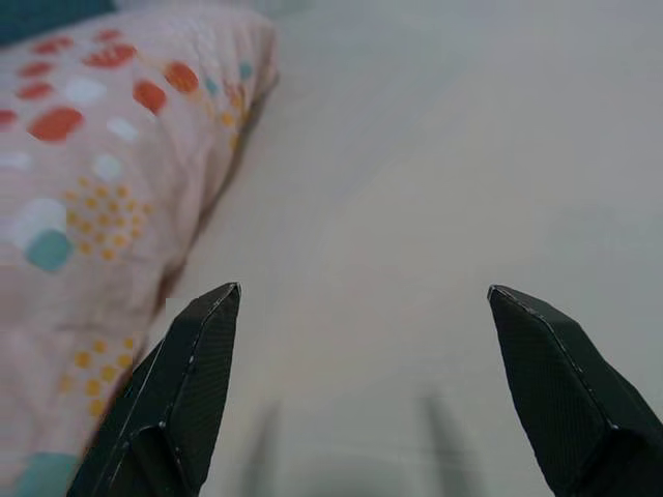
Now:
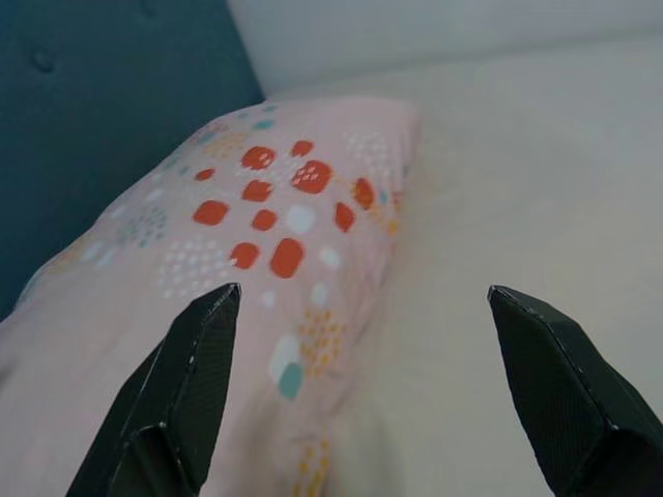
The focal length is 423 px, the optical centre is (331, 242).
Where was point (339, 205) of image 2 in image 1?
[142, 82]
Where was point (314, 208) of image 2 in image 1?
[104, 82]
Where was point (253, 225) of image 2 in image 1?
[14, 94]
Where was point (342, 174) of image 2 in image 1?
[149, 54]
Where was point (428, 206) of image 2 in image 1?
[283, 111]
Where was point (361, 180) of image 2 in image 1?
[177, 63]
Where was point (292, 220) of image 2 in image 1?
[71, 90]
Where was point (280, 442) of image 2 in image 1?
[32, 322]
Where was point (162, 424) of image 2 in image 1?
on the gripper
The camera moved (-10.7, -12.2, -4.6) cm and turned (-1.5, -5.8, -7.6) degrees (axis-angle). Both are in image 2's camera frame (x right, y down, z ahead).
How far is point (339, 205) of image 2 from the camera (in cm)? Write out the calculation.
In image 1: (142, 82)
Lens distortion: small
Corrected for the turn = (142, 82) rotated by (1.5, 5.8, 7.6) degrees = (212, 55)
Disparity in y = 55 - 205 = -150 px
Pixels from centre = 55 - 242 = -187 px
Depth = (focal length × move down - pixels from centre × move ahead) / disparity = (423 × (-12.2) - (-187) × (-4.6)) / (-150) = (-5160.6 - 860.2) / (-150) = -6020.8 / (-150) = 40.1 cm
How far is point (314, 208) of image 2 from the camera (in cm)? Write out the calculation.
In image 1: (104, 82)
Lens distortion: small
Corrected for the turn = (104, 82) rotated by (1.5, 5.8, 7.6) degrees = (177, 52)
Disparity in y = 52 - 208 = -156 px
Pixels from centre = 52 - 242 = -190 px
Depth = (focal length × move down - pixels from centre × move ahead) / disparity = (423 × (-12.2) - (-190) × (-4.6)) / (-156) = (-5160.6 - 874) / (-156) = -6034.6 / (-156) = 38.7 cm
